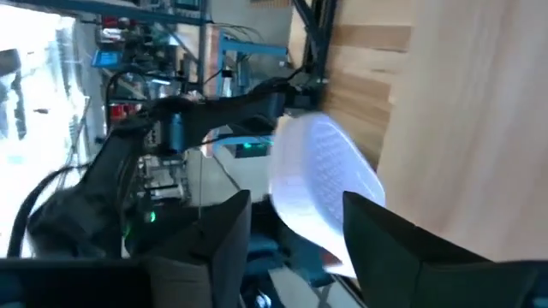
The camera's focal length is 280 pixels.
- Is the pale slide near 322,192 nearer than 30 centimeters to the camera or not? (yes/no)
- Yes
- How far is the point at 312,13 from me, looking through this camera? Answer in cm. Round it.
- The depth is 61 centimeters.
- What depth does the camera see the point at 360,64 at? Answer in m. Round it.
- I'd estimate 0.57 meters.
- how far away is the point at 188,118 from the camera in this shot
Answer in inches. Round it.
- Maybe 18 inches.
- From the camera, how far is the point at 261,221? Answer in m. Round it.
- 0.24 meters.
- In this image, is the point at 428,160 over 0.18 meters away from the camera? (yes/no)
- Yes
